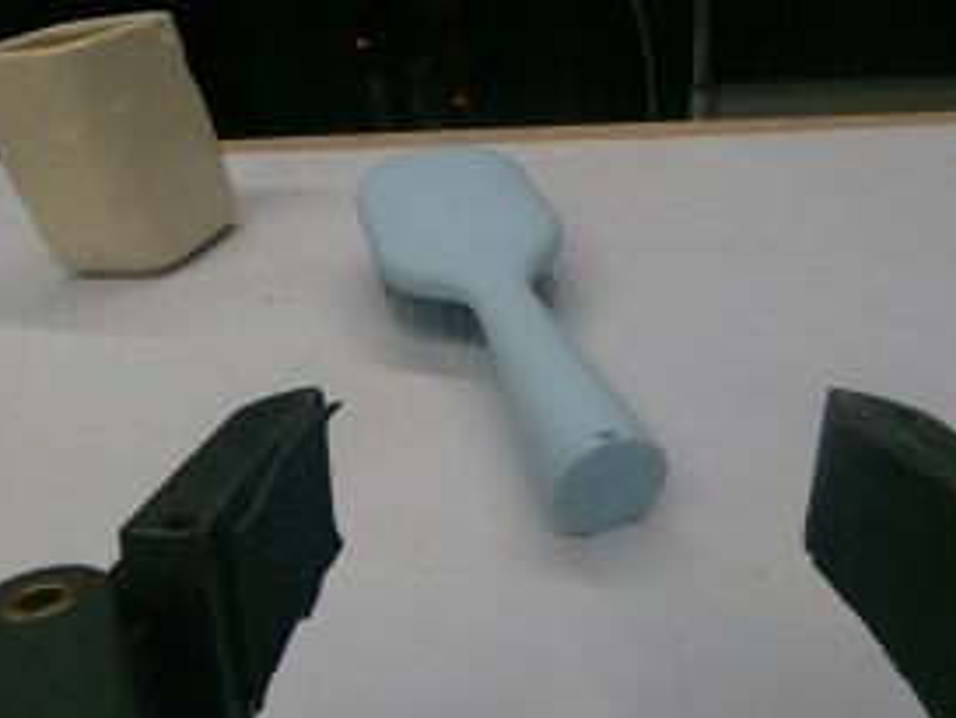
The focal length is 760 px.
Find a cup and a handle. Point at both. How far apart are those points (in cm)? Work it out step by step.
Cup: at (82, 92), depth ≈ 32.5 cm
Handle: at (597, 450), depth ≈ 17.5 cm
Gap in the image plane ≈ 25.1 cm
Depth gap = 32.5 - 17.5 = 15.0 cm
Distance = sqrt(gap in the image plane^2 + depth gap^2) = sqrt(25.1^2 + 15.0^2) = 29.2 cm
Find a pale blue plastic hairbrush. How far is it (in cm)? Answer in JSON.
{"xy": [463, 225], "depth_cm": 27.4}
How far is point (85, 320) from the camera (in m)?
0.349
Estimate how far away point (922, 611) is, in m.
0.080
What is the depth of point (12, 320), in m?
0.362
